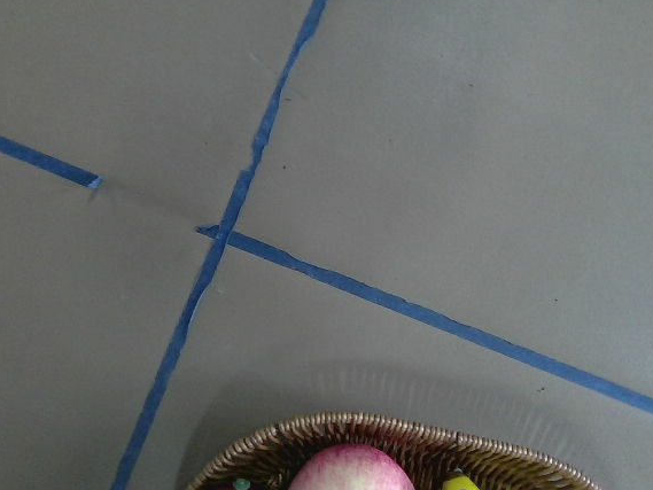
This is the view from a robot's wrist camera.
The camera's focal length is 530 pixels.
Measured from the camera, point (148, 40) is three hundred fifty-seven millimetres away.
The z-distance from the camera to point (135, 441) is three hundred sixty-one millimetres.
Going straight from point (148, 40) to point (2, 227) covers one hundred sixty millimetres.
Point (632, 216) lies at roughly three hundred sixty-one millimetres from the camera.
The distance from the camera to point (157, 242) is three hundred fifty-nine millimetres.
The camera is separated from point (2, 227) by three hundred fifty-eight millimetres.
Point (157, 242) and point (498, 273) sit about two hundred thirty-two millimetres from each other.
